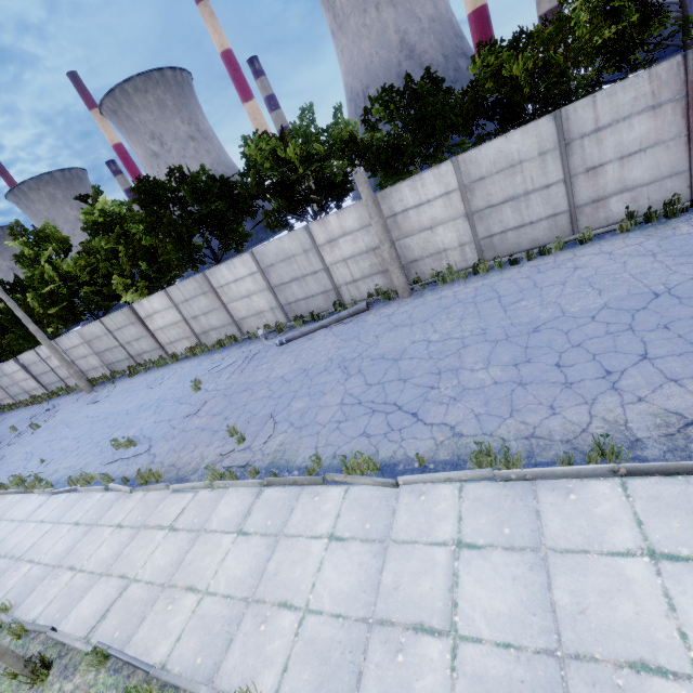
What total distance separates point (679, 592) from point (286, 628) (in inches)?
173

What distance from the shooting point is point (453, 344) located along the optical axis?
8812mm

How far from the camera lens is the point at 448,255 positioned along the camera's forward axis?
1279 centimetres

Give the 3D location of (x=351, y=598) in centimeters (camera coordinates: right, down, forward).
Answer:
(6, 330, 455)

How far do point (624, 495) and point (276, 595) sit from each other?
15.8 ft

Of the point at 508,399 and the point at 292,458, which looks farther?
the point at 292,458

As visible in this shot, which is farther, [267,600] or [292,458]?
[292,458]

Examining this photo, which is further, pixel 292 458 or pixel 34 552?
pixel 34 552

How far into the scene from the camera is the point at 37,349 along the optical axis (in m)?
24.9

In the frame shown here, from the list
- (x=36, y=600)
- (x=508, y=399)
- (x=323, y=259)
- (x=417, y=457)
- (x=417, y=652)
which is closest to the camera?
(x=417, y=652)

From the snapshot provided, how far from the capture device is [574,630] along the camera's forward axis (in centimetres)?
339

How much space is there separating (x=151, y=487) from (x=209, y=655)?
523 centimetres

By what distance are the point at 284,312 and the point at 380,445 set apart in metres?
10.9

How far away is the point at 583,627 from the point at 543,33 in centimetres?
1538

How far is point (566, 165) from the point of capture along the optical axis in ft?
33.9

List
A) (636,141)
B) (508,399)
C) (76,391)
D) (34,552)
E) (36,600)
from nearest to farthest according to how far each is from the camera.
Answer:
(508,399) < (36,600) < (34,552) < (636,141) < (76,391)

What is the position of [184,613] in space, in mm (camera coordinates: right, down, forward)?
(-2529, 4171, 5414)

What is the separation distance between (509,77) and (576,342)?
36.0 feet

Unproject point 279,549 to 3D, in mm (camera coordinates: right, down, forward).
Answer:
(-1093, 3333, 5688)

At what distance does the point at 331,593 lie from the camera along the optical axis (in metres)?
4.70

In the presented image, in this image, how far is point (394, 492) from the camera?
5.70m

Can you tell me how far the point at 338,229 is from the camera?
13.5 metres

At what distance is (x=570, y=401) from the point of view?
18.9ft
